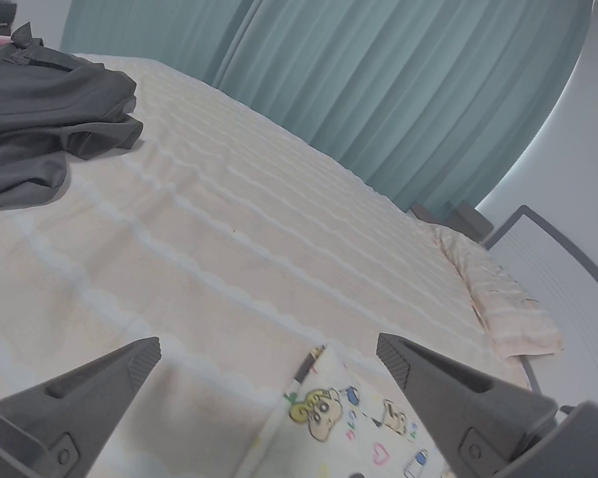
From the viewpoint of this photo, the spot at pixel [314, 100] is 42.7 inches away.
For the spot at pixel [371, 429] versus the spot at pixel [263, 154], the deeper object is the spot at pixel [263, 154].
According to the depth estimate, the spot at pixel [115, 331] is 4.7 inches from the camera.
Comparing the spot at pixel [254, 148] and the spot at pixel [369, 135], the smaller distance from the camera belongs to the spot at pixel [254, 148].
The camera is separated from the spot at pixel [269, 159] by 20.7 inches.
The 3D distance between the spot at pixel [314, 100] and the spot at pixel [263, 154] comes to 30.8 inches.
